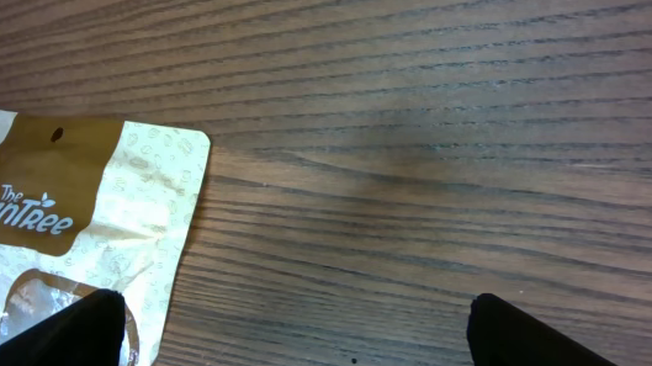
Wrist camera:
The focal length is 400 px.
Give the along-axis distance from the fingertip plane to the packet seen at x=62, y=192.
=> 83 millimeters
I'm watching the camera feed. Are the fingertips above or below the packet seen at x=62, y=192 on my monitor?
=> below
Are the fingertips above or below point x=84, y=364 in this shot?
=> above
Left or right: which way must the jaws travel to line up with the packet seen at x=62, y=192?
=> left
